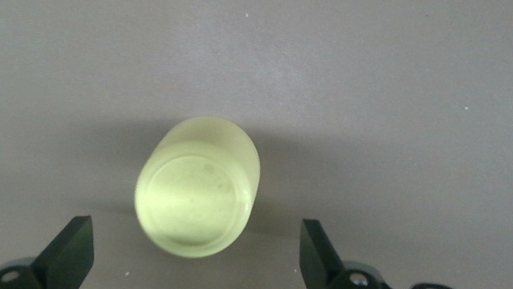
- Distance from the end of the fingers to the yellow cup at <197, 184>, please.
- 20 millimetres away.
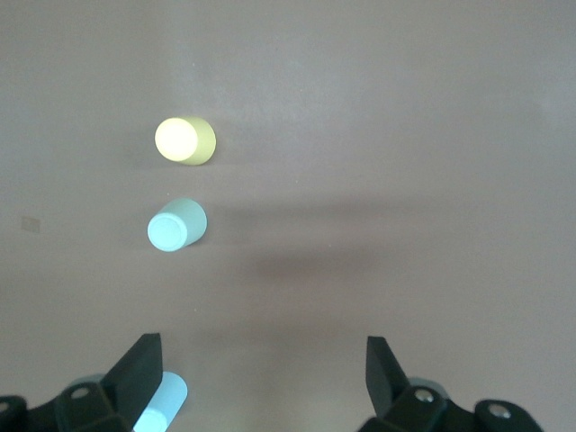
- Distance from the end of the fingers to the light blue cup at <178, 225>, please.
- 354 millimetres away.
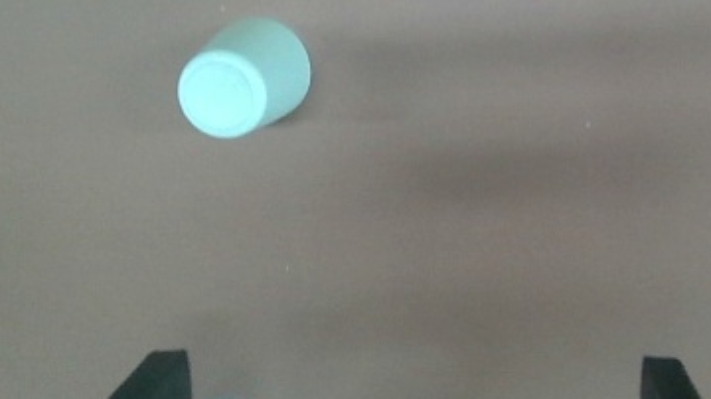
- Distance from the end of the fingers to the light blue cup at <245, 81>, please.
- 340 millimetres away.
